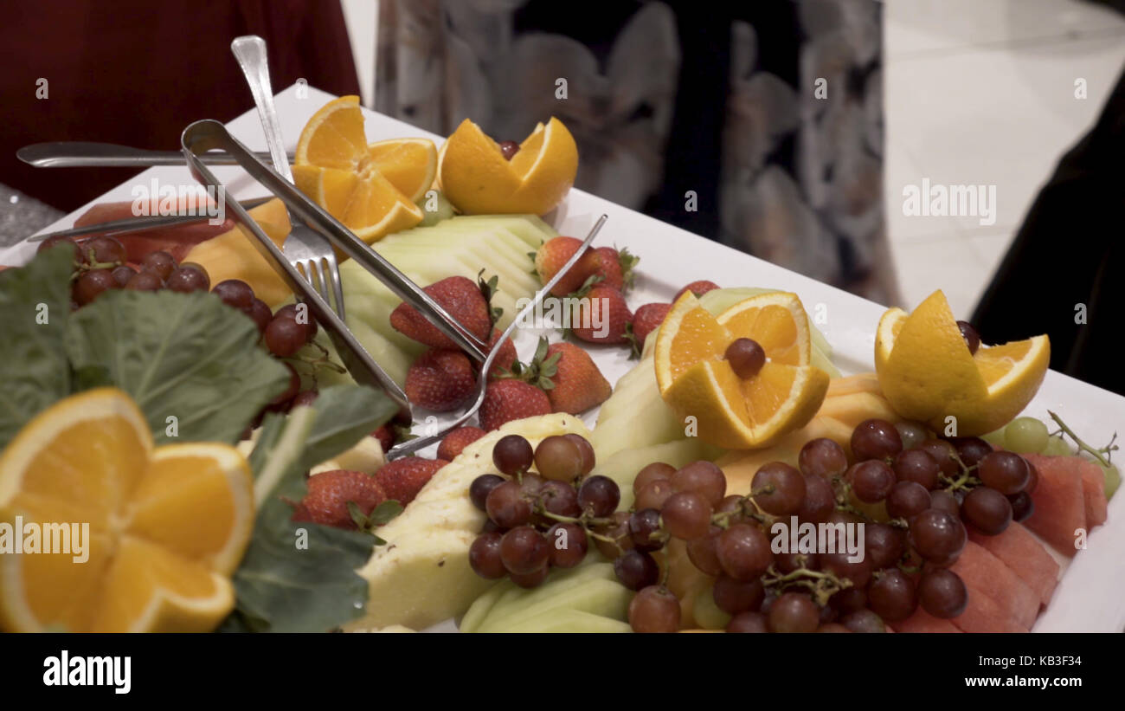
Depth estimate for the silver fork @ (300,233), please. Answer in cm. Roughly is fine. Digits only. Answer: 79
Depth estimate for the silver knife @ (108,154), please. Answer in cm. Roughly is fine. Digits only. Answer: 85
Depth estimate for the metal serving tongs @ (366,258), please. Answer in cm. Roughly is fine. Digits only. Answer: 76
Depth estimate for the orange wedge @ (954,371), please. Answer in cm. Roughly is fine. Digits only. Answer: 67
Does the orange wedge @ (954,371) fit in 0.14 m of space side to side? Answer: yes
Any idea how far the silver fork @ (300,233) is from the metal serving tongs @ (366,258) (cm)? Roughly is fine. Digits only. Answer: 5
